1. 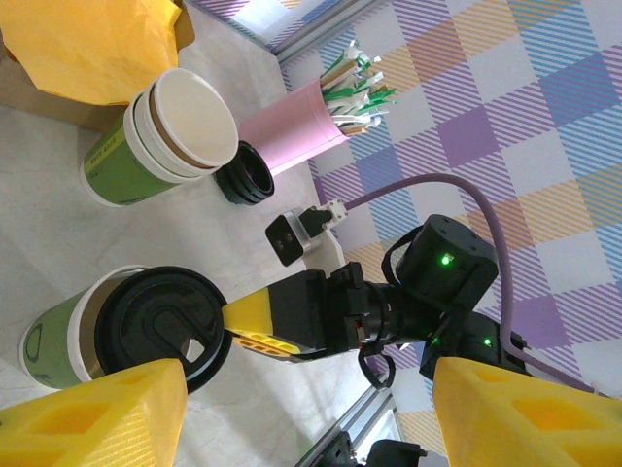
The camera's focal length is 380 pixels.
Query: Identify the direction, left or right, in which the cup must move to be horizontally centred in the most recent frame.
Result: Right.
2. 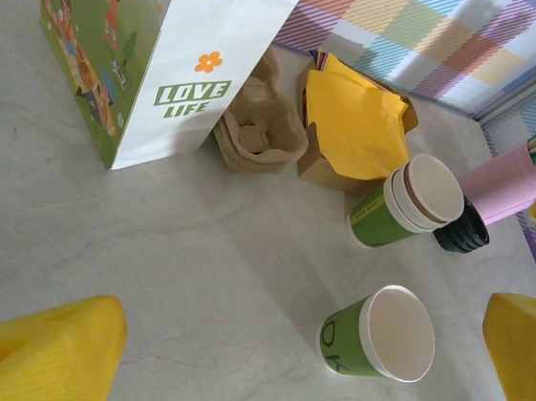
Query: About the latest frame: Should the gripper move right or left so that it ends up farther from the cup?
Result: Left.
